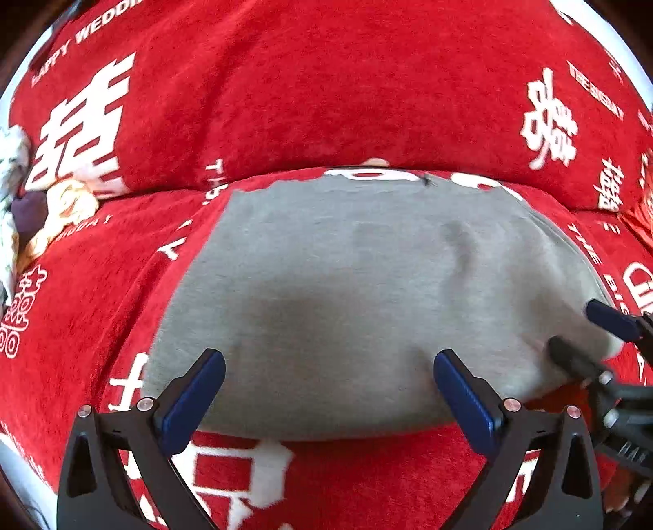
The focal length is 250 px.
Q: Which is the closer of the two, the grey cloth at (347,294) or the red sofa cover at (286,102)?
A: From the camera's viewpoint, the closer of the grey cloth at (347,294) and the red sofa cover at (286,102) is the grey cloth.
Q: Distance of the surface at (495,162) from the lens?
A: From the viewpoint of this photo, the surface at (495,162) is 32.6 cm away.
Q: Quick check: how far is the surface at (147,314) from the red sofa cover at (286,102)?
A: The 3D distance between the surface at (147,314) and the red sofa cover at (286,102) comes to 30.1 cm.
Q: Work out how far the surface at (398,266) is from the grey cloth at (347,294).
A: The direct distance between the surface at (398,266) and the grey cloth at (347,294) works out to 4.8 cm.
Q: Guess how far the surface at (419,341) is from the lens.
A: From the lens, the surface at (419,341) is about 14.0 cm away.
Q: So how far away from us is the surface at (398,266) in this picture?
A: From the viewpoint of this photo, the surface at (398,266) is 18.4 cm away.
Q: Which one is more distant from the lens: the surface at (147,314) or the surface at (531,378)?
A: Between the surface at (147,314) and the surface at (531,378), the more distant from the lens is the surface at (147,314).
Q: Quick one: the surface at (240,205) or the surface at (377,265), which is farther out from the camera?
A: Between the surface at (377,265) and the surface at (240,205), the more distant from the lens is the surface at (240,205).
